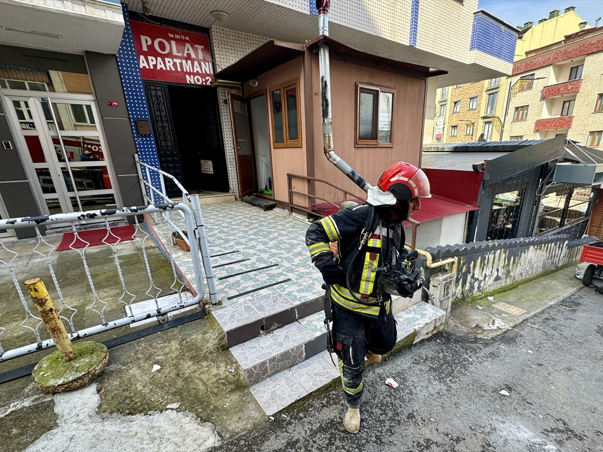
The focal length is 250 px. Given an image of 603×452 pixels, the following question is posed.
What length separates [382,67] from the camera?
6.59 metres

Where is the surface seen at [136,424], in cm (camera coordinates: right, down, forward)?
(-132, 159, 201)

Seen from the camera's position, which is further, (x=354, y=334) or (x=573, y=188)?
(x=573, y=188)

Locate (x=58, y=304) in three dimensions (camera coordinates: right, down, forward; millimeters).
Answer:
(-3245, 1044, 3340)

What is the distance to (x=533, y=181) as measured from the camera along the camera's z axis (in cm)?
959

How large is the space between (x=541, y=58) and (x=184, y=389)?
32.9 meters

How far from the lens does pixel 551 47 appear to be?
21028 millimetres

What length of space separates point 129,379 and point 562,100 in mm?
32991

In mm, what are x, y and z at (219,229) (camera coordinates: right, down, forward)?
(-1818, 79, 5611)

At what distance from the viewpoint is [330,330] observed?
2338 millimetres

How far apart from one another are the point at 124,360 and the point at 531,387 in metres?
4.68

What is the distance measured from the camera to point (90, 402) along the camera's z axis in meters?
2.11

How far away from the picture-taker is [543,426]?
8.61 feet

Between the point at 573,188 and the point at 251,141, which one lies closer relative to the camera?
the point at 251,141

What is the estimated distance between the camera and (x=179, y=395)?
227 centimetres

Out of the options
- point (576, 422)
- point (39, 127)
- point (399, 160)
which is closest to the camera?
point (576, 422)

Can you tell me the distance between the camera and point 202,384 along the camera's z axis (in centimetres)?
236

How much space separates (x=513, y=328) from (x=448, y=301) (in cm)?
161

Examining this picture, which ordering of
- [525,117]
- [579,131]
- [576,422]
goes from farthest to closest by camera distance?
[525,117]
[579,131]
[576,422]

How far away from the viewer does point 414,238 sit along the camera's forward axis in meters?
4.34

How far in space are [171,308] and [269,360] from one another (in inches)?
50.1

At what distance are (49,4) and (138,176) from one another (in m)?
3.27
